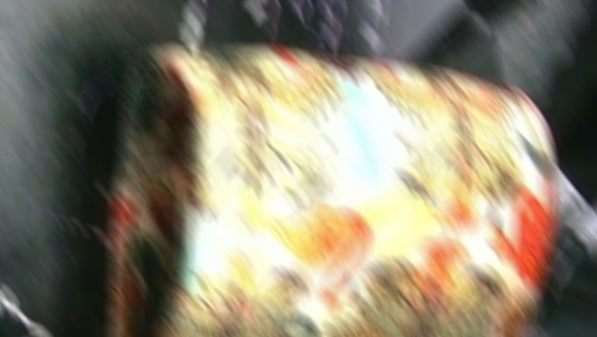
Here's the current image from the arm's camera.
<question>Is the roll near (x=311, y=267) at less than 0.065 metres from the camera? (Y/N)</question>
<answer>N</answer>
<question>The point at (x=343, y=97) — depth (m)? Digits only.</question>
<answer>0.126</answer>
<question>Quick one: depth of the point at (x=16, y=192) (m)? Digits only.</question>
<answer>0.114</answer>
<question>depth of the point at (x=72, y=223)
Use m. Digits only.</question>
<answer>0.127</answer>
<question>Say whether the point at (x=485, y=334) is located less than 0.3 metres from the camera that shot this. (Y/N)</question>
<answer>Y</answer>
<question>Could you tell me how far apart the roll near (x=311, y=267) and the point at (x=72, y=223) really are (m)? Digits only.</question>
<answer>0.041</answer>
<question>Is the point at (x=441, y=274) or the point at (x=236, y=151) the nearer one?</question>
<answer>point at (x=236, y=151)</answer>
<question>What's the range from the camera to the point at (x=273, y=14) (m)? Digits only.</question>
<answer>0.157</answer>
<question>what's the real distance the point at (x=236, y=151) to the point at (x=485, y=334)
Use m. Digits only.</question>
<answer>0.066</answer>
